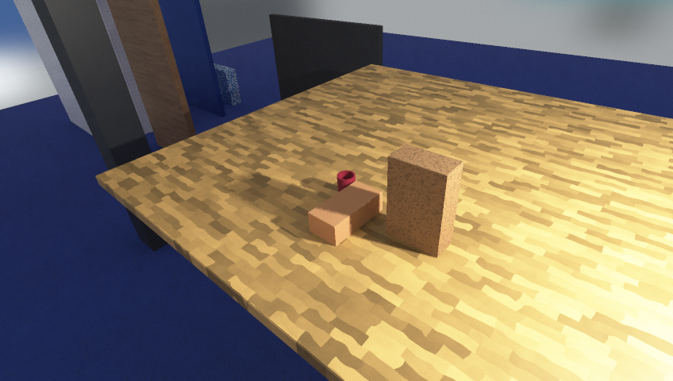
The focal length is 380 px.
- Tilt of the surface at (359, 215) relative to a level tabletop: 89 degrees
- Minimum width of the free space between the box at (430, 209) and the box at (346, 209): 0.049 m
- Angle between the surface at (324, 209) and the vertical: 90 degrees
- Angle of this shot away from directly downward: 56 degrees
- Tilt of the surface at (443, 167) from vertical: 90 degrees
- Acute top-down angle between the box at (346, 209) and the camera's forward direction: 44 degrees
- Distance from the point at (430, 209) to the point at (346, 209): 0.165 m
